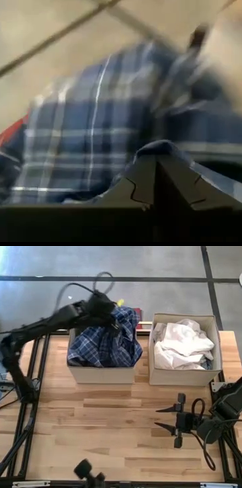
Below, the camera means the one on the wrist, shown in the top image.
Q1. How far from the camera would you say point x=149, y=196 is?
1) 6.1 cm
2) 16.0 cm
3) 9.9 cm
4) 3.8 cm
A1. 1

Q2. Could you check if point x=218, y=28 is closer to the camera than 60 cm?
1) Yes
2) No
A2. 1

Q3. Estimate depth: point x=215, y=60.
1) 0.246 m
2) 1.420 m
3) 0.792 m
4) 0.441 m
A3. 1

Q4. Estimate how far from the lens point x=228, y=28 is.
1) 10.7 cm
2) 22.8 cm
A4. 2

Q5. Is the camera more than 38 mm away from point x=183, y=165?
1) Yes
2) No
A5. 1

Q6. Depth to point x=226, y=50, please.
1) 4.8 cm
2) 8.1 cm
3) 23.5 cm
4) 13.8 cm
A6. 3

